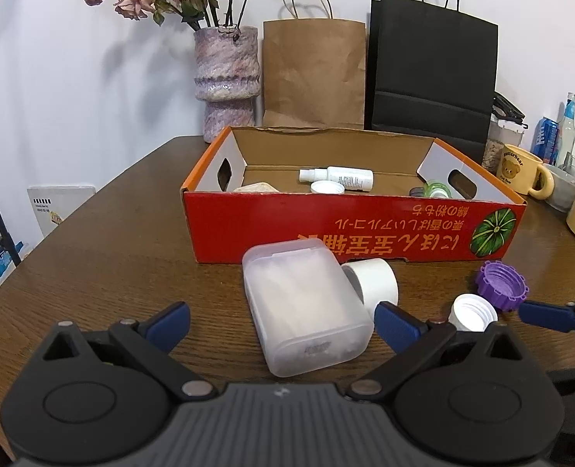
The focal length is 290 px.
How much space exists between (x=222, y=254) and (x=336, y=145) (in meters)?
0.27

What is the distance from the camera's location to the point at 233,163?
14.49 inches

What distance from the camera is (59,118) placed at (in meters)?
0.65

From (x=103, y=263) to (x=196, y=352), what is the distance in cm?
14.8

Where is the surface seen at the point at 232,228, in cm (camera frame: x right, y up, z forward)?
(-4.4, 0.4, 22.6)

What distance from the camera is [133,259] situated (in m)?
0.25

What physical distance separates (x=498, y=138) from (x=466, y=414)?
0.65m

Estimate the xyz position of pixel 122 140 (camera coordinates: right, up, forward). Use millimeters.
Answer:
(-461, 259, 683)

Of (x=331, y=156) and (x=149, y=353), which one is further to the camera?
(x=331, y=156)

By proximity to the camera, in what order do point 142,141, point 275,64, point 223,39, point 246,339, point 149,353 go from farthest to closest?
1. point 142,141
2. point 275,64
3. point 223,39
4. point 246,339
5. point 149,353

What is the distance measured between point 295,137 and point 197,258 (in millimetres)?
250

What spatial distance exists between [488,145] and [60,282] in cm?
74.8

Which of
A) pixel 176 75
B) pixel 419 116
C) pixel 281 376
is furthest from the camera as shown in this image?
pixel 176 75

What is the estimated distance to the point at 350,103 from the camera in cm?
51.8

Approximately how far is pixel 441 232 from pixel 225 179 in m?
0.23

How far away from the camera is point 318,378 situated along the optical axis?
0.524ft

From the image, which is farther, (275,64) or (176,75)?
(176,75)

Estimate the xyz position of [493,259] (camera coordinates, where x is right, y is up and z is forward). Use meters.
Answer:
(0.229, -0.029, 0.260)

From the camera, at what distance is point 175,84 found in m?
0.59

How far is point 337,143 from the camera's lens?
0.42 m

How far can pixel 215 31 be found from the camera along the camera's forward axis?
41.4cm

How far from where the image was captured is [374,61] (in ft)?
1.51

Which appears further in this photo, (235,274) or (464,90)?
(464,90)
